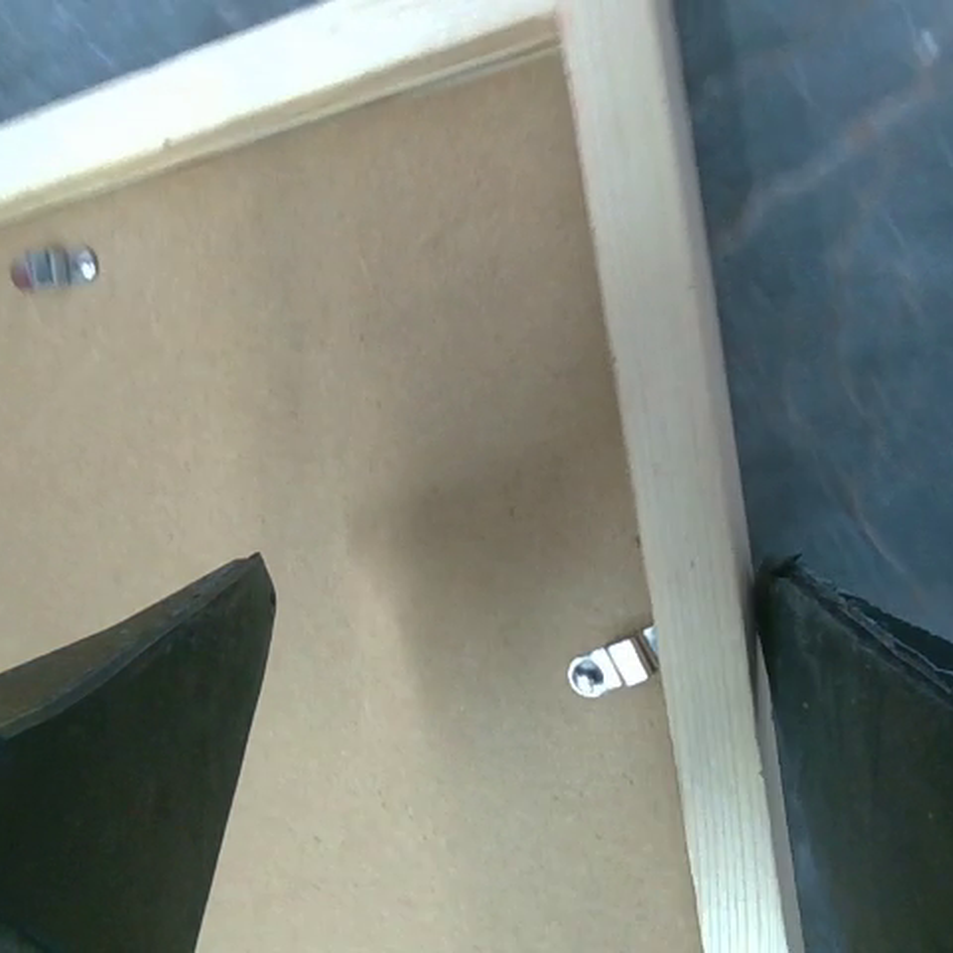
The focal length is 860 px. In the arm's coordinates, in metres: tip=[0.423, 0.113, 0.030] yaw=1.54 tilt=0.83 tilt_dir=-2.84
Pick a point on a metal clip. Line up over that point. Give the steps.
Metal clip: pixel (620, 664)
Spot straight below the gripper: (538, 559)
Error right in the picture ~ 0.016 m
Error up in the picture ~ -0.020 m
Picture right, in the arm's axes = (cos(yaw), sin(yaw)) = (cos(1.54), sin(1.54)) = (0.031, 1.000)
Picture up, in the arm's axes = (-sin(yaw), cos(yaw)) = (-1.000, 0.031)
Move = error right * picture right + error up * picture up = 0.016 * (0.031, 1.000) + (-0.020) * (-1.000, 0.031) = (0.020, 0.015) m
New position = tip + move = (0.423, 0.113) + (0.020, 0.015) = (0.443, 0.128) m
Distance to move = sqrt(0.020**2 + 0.015**2) = 0.025 m
Lined up before the move (within 0.02 m)? 0.025 >= 0.02, so no
